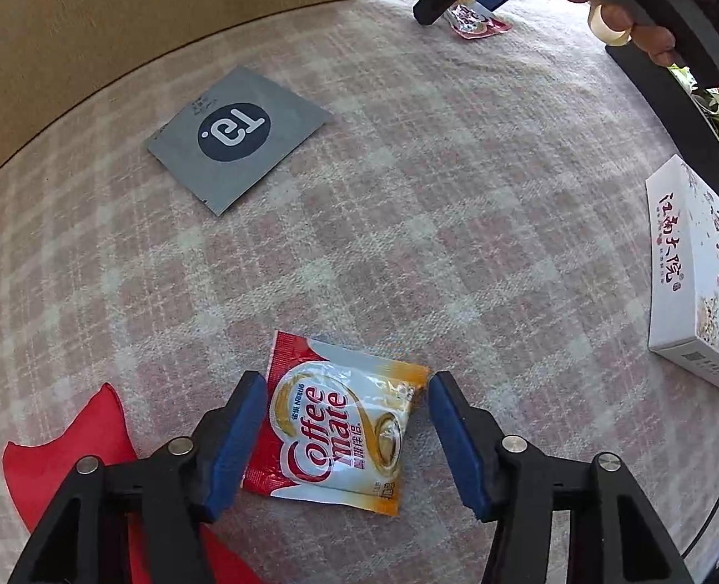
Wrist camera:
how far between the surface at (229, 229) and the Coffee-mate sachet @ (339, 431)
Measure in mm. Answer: 93 millimeters.
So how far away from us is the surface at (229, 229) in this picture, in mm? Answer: 137 millimeters.
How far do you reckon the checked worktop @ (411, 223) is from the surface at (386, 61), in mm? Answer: 113 millimeters.
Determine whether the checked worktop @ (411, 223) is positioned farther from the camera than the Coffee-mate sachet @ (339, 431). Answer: Yes.
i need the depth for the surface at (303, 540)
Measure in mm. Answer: 105 millimeters.
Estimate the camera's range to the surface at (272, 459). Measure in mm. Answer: 108 millimeters.
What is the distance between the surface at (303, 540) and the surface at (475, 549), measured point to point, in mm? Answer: 70 millimeters.
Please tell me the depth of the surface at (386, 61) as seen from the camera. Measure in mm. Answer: 171 millimeters.
